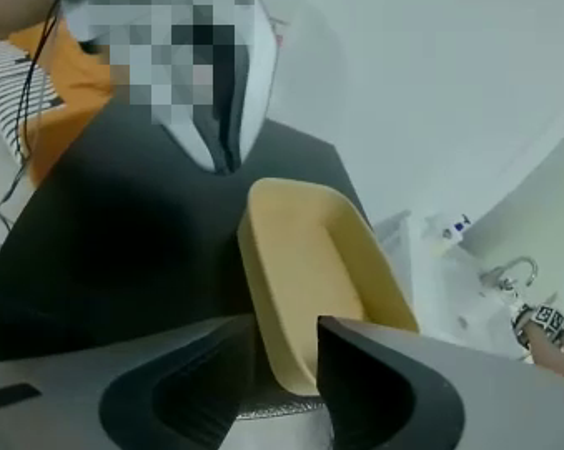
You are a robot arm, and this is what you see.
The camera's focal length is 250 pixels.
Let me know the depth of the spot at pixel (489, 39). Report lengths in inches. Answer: 20.8 in
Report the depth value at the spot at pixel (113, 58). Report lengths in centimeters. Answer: 9.6 cm
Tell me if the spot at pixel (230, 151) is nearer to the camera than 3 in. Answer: no
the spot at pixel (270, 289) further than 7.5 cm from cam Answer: yes
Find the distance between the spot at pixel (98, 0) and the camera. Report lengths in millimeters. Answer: 78 mm
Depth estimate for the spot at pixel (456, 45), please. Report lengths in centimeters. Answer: 59.0 cm
